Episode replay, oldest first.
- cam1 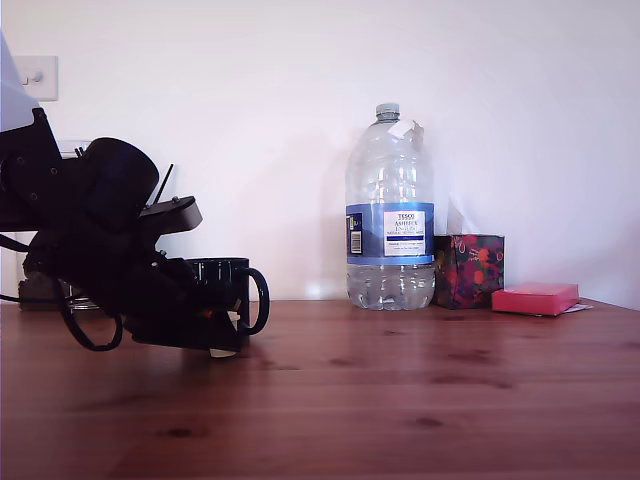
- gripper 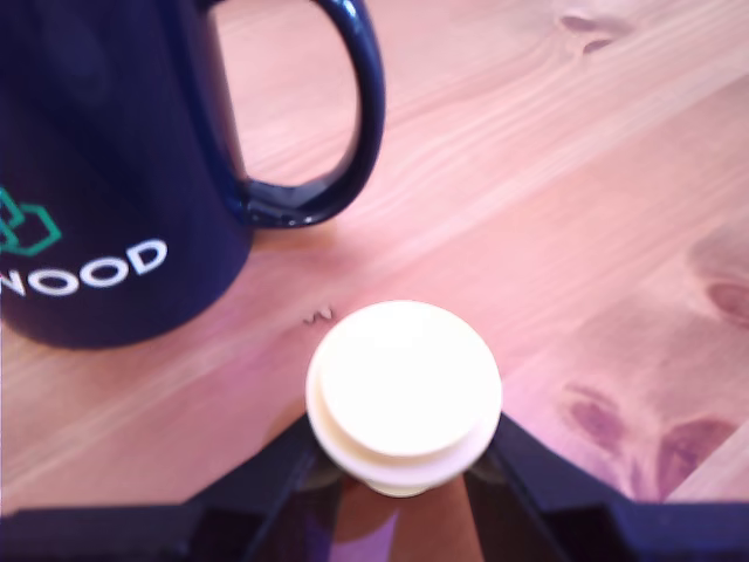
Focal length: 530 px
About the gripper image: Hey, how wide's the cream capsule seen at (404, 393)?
About 37 mm
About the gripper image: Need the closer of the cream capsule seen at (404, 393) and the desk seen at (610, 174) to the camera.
The cream capsule
